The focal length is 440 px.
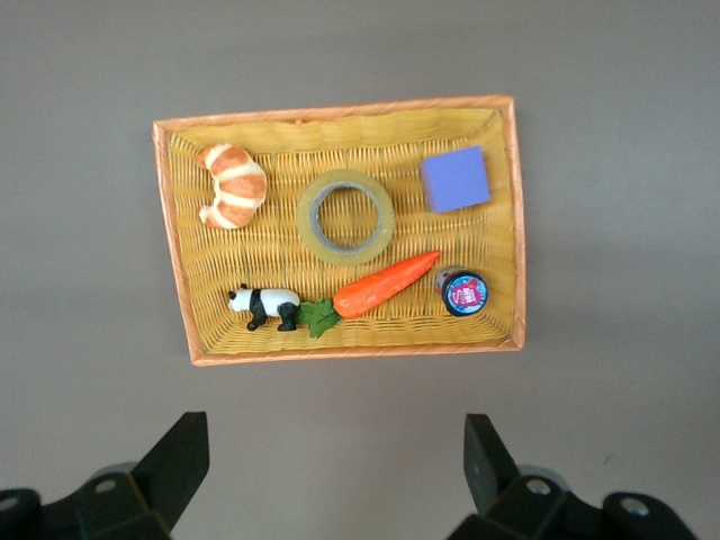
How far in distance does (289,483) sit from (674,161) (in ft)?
2.12

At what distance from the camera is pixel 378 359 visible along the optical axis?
572 mm

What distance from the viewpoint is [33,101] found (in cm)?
53.6

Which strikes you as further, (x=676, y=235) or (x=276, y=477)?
(x=276, y=477)

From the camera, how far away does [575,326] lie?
21.86 inches

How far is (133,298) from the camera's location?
1.872ft

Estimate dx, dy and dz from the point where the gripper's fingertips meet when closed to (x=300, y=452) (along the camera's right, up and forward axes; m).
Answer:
(-0.076, -0.182, 0.431)

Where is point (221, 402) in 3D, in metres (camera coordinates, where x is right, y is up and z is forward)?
(-0.193, -0.172, 0.588)

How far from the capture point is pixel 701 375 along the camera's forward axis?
0.56m

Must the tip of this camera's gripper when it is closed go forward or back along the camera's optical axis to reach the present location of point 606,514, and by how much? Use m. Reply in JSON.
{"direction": "back", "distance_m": 0.068}

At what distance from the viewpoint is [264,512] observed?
61.1cm

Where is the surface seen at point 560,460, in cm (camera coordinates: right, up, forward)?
(26.6, -25.1, 58.3)

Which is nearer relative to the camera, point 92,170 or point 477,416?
point 477,416

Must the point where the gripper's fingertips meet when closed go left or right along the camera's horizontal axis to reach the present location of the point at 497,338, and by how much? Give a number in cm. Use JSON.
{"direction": "right", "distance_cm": 16.7}

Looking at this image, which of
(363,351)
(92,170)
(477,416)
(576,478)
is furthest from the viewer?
(576,478)

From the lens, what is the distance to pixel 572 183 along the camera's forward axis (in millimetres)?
529

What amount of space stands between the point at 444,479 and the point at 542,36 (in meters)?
0.57

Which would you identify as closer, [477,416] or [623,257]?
[477,416]

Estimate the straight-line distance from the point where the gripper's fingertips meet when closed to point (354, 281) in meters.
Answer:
0.38

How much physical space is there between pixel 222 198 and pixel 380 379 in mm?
302

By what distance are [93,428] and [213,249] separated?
0.31m

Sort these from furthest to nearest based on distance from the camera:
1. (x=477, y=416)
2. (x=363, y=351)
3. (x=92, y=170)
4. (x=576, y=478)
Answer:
(x=576, y=478) → (x=92, y=170) → (x=363, y=351) → (x=477, y=416)

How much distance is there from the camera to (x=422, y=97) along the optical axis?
1.708 ft

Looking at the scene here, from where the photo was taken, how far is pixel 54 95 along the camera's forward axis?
1.752ft

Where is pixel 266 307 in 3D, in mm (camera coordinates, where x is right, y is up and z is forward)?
(-120, -40, 535)

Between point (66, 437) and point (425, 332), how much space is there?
20.44 inches

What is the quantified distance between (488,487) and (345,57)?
20.13 inches
